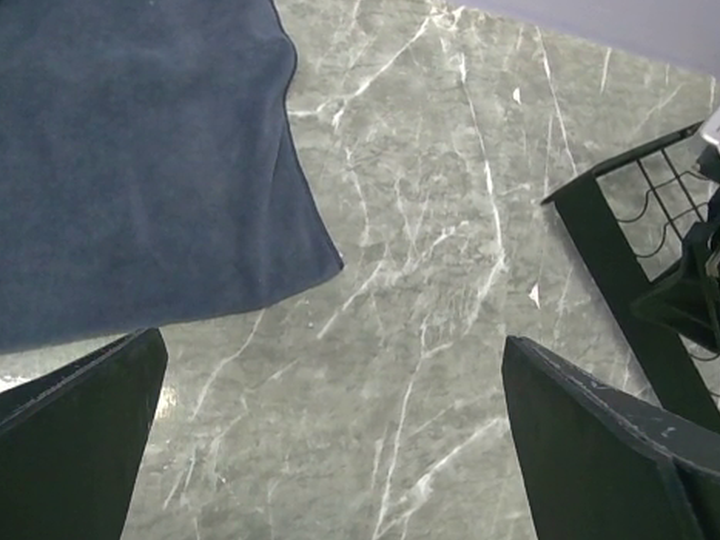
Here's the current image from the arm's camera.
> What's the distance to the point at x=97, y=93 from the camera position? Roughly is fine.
42 centimeters.
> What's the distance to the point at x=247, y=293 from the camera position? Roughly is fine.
42 centimeters.
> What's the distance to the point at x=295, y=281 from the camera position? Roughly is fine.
44 centimeters.
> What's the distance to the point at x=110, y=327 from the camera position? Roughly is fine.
39 centimeters.
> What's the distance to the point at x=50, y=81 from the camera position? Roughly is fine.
41 centimeters.
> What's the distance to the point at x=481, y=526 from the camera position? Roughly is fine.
44 centimeters.
